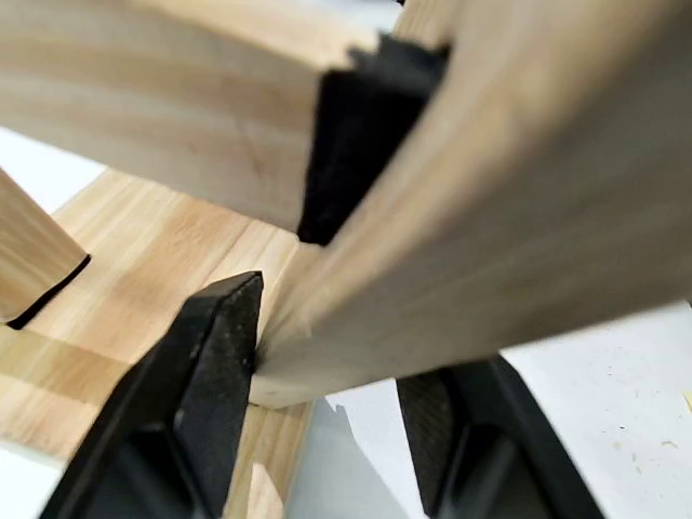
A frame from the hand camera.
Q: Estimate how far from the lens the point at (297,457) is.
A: about 14.6 cm
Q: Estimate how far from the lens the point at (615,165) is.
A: about 3.0 cm
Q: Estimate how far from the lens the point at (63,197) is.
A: about 21.5 cm
